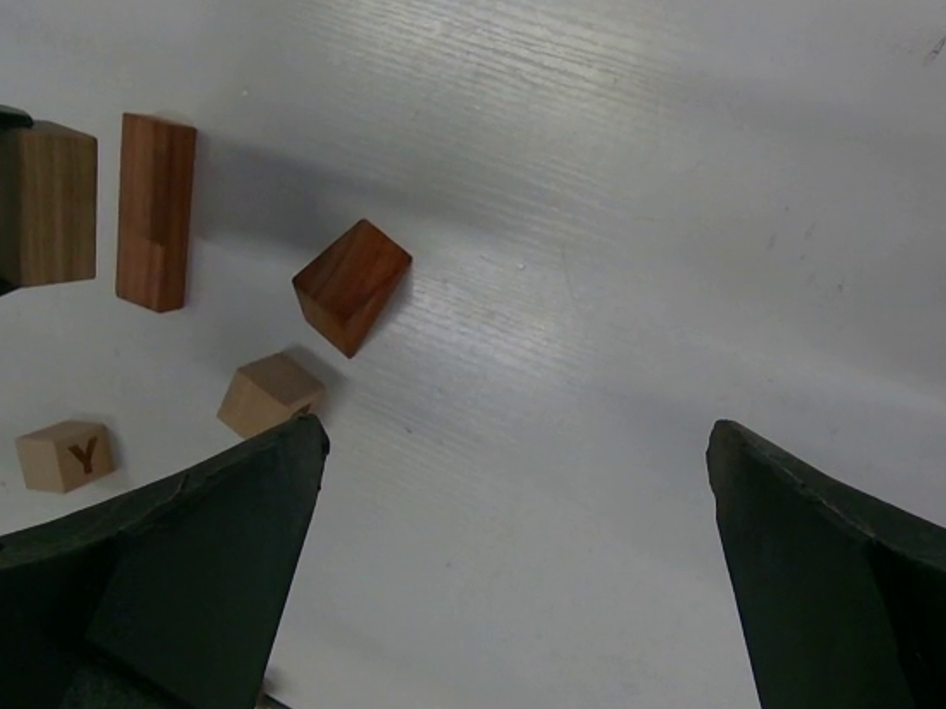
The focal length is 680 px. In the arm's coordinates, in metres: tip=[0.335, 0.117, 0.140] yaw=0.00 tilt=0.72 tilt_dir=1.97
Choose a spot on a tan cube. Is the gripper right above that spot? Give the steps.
Tan cube: pixel (273, 390)
Going straight down, the gripper lands at: (631, 327)
Gap right in the picture ~ -0.154 m
Gap up in the picture ~ -0.034 m
Picture right, in the arm's axes = (cos(yaw), sin(yaw)) = (cos(0.00), sin(0.00)) = (1.000, 0.000)
Picture up, in the arm's axes = (-sin(yaw), cos(yaw)) = (0.000, 1.000)
Move = gap right * picture right + gap up * picture up = -0.154 * (1.000, 0.000) + (-0.034) * (0.000, 1.000) = (-0.154, -0.034) m
New position = tip + move = (0.335, 0.117) + (-0.154, -0.034) = (0.181, 0.083) m
Distance to move = sqrt((-0.154)**2 + (-0.034)**2) = 0.158 m
Lined up (within 0.02 m)? 0.158 >= 0.02, so no
